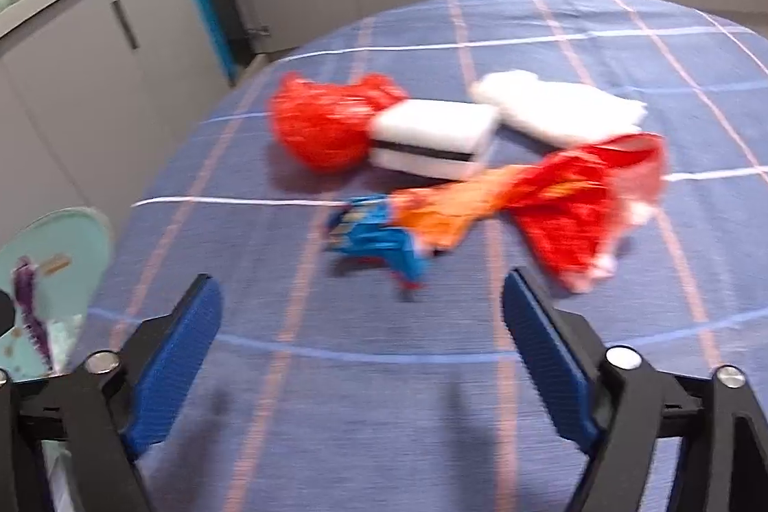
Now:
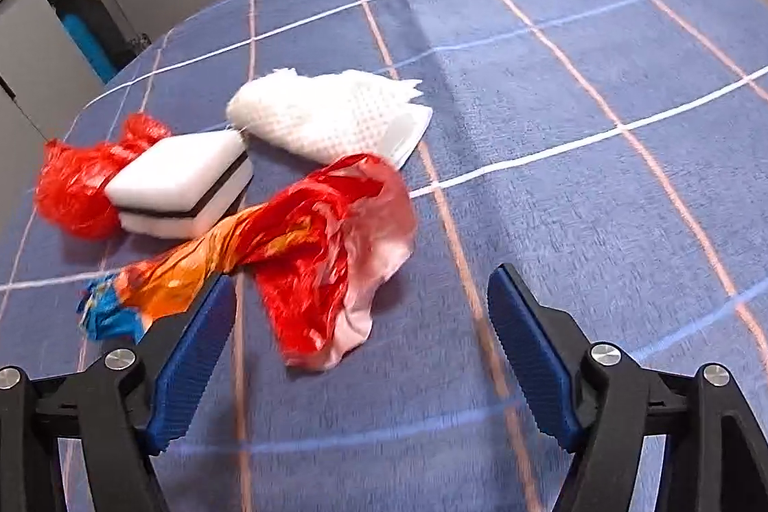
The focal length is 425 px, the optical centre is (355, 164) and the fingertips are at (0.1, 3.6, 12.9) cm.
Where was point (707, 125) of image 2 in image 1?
out of view
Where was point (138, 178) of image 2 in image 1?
[417, 120]
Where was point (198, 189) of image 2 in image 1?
[478, 138]
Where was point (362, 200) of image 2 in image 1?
[622, 169]
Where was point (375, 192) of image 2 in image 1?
[636, 164]
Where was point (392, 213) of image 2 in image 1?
[642, 183]
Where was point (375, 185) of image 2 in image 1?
[638, 158]
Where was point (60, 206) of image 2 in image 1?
[312, 129]
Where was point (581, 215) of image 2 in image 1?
[738, 215]
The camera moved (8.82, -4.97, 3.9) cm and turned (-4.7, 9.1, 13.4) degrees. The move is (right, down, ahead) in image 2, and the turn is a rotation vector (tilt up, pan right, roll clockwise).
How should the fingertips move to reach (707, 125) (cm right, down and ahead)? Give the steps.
In image 1: out of view, so can't triangulate
Depth: about 14.4 cm
Right of the camera: about 16.1 cm
Down from the camera: about -1.8 cm
Offset = (right, down, depth) - fingertips = (16.1, -1.8, 14.4) - (0.1, 3.6, 12.9) = (16.0, -5.4, 1.5) cm
Between the fingers? no
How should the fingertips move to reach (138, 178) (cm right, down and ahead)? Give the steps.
In image 1: (417, 120)
Lens distortion: too large to triangulate
Depth: about 17.8 cm
Right of the camera: about -10.0 cm
Down from the camera: about 0.6 cm
Offset = (right, down, depth) - fingertips = (-10.0, 0.6, 17.8) - (0.1, 3.6, 12.9) = (-10.1, -3.0, 4.9) cm
Between the fingers? no
